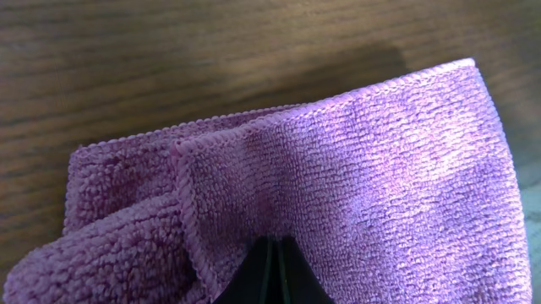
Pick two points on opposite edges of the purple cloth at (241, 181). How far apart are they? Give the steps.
True size ~ 15.4 cm
Edge pixels: (69, 181), (516, 181)
Size in pixels = 516 - 69 = 447 px
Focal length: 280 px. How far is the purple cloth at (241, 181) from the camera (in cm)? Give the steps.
Distance = focal length * true size / size in pixels = 280 * 15.4 / 447 = 9.6 cm
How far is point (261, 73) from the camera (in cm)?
11.6
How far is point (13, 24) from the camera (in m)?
0.091
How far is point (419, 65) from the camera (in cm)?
14.3
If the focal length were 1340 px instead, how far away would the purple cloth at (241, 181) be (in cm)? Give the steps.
Distance = focal length * true size / size in pixels = 1340 * 15.4 / 447 = 46.2 cm
